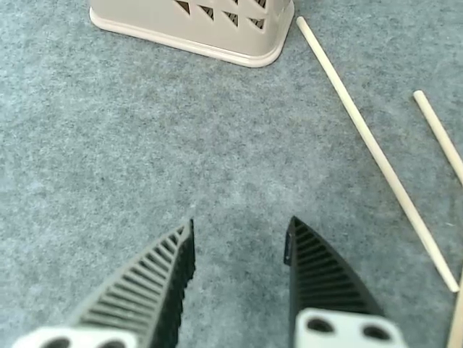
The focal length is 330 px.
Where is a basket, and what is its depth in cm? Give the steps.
Position in the image: (218, 40)
Edge pixels: (120, 33), (286, 33)
Span in the image = 286 - 120 = 166 px
Actual span: about 12.1 cm
Depth = focal length * actual span / span in the image = 330 * 12.1 / 166 = 24.1 cm
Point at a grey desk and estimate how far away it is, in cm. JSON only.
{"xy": [109, 145], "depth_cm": 20.9}
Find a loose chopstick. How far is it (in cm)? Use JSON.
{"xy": [375, 152], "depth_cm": 20.0}
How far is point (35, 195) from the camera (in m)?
0.198
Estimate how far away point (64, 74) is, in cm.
23.1
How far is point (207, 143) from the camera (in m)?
0.208
